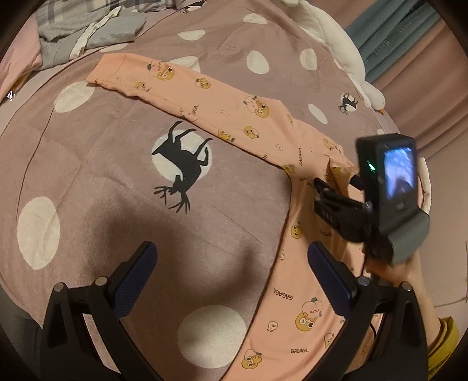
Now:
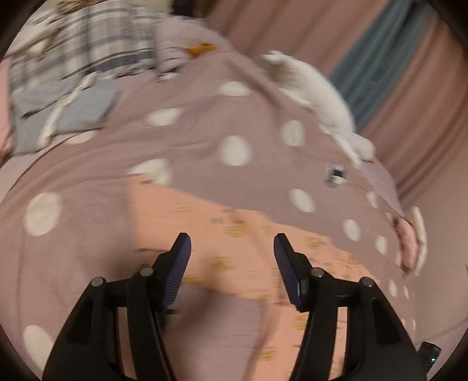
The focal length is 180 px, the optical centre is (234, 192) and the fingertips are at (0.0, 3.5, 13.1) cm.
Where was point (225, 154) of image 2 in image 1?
[250, 63]
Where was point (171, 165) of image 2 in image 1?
[202, 62]
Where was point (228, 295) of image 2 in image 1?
[256, 156]
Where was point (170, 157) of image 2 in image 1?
[201, 57]
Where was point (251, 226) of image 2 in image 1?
[275, 111]
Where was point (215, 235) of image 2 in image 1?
[243, 111]
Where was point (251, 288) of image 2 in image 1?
[279, 157]
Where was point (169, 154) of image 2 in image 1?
[200, 55]
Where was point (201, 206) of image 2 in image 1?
[231, 91]
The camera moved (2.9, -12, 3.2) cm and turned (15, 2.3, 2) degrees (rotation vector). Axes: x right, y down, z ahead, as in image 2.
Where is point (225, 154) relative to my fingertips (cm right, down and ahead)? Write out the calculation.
Match in image 1: (250, 63)
Lens distortion: too large to triangulate
Depth ≈ 35.8 cm
Right of the camera = (x − centre x) × depth ÷ focal length = (225 − 234) × 35.8 ÷ 180 = -1.8 cm
Down from the camera = (y − centre y) × depth ÷ focal length = (154 − 192) × 35.8 ÷ 180 = -7.6 cm
From the fingertips = (right, down, depth) − fingertips = (-1.8, -7.6, 35.8) − (0.0, 3.5, 13.1) = (-1.8, -11.1, 22.7) cm
If I closed now, would that point be between the fingertips? no
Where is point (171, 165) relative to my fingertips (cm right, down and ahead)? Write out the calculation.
Match in image 1: (202, 62)
Lens distortion: too large to triangulate
Depth ≈ 29.0 cm
Right of the camera ≈ -10.7 cm
Down from the camera ≈ -4.5 cm
From the fingertips = (right, down, depth) − fingertips = (-10.7, -4.5, 29.0) − (0.0, 3.5, 13.1) = (-10.7, -8.0, 15.9) cm
If I closed now, would that point be between the fingertips? no
